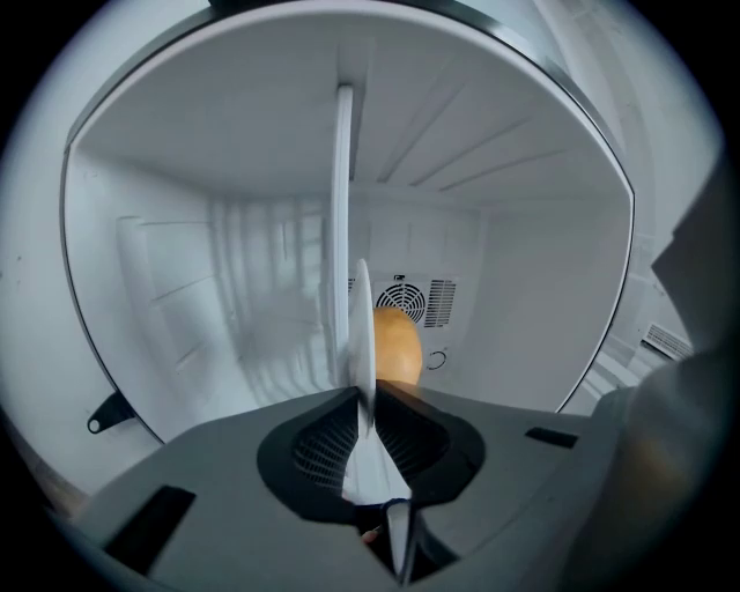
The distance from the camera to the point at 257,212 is 7.4 inches.
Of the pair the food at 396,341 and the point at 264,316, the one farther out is the point at 264,316.
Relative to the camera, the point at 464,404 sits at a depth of 2.6 inches.
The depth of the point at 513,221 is 7.2 inches.
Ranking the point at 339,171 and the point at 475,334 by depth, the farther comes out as the point at 475,334.
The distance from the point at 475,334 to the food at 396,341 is 8.6 inches.
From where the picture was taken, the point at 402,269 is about 9.9 inches away.
